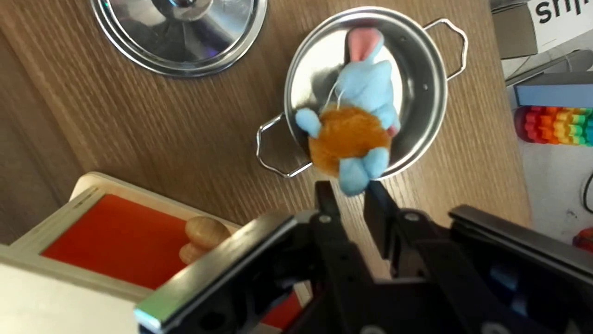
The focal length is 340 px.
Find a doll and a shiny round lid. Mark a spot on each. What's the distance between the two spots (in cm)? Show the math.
Doll: pixel (352, 134), depth ≈ 18.1 cm
Shiny round lid: pixel (185, 35), depth ≈ 20.2 cm
Offset across the image ≈ 11.4 cm
Depth offset = 20.2 - 18.1 = 2.1 cm
Total distance = sqrt(offset across the image^2 + depth offset^2) = sqrt(11.4^2 + 2.1^2) = 11.6 cm
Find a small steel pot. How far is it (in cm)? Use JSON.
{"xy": [424, 92], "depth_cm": 21.8}
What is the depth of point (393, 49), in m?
0.217
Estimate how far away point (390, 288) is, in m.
0.088
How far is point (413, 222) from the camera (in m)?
0.128
